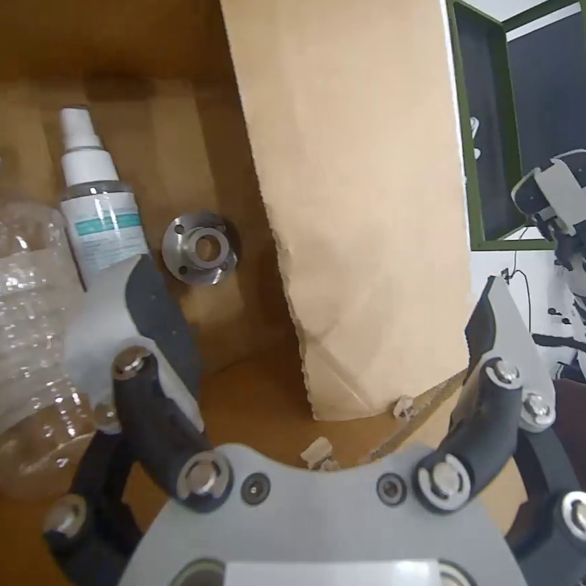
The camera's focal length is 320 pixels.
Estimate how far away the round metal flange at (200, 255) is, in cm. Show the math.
True size ≈ 5.6 cm
Edges: (200, 211), (200, 284)
Apparent size = 284 - 211 = 73 px
Distance = focal length * true size / apparent size = 320 * 5.6 / 73 = 24.5 cm
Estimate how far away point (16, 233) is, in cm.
17.1
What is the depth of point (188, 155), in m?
0.243
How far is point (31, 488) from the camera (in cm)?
16.0
